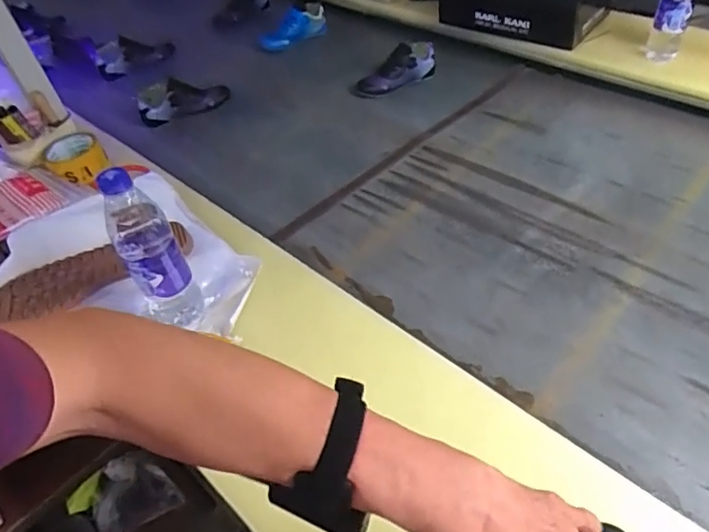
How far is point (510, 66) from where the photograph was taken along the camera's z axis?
47.08 inches

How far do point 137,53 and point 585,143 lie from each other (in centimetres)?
103.5

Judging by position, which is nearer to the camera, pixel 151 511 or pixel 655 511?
pixel 655 511

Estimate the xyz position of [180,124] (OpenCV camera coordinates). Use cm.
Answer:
(-35.8, -29.3, 111.4)

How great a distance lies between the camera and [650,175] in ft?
2.934

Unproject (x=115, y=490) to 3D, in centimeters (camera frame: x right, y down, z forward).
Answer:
(-48.0, 45.2, 112.9)

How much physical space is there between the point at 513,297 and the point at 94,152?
28.38 inches

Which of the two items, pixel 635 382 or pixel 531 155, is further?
pixel 531 155

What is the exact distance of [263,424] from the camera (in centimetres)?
31.5

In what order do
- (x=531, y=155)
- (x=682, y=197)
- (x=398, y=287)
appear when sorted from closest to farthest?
(x=398, y=287)
(x=682, y=197)
(x=531, y=155)

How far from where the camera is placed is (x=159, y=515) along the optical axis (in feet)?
3.869

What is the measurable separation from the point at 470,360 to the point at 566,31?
875 mm

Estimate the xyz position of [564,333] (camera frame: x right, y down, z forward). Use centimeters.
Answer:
(27.3, 8.7, 68.1)

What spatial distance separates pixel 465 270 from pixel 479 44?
699 millimetres

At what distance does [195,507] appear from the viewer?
1198 millimetres

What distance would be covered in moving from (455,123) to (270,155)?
0.370 m

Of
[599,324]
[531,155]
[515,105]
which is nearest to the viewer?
[599,324]

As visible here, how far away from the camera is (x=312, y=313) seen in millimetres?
684

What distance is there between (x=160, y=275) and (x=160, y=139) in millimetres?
546

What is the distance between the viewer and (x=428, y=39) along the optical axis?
3.877 feet

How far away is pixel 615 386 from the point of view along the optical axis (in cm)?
62.6

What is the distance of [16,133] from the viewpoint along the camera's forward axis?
902 millimetres

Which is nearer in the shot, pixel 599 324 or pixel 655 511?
pixel 655 511
